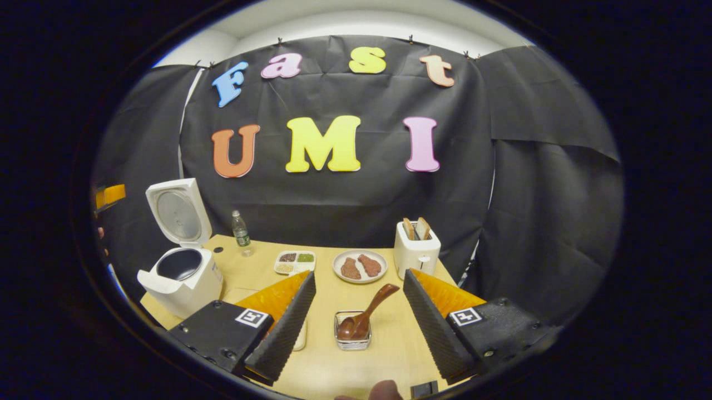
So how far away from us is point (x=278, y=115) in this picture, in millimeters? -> The camera is 747 millimeters from point (x=278, y=115).
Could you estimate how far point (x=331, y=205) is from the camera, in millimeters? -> The camera is 854 millimeters from point (x=331, y=205).
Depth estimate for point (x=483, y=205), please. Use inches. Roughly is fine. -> It's roughly 34 inches from the lens.
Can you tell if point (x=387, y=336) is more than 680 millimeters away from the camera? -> No
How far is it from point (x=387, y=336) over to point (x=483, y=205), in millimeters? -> I'd say 934 millimeters.
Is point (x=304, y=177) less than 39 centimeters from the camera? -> No
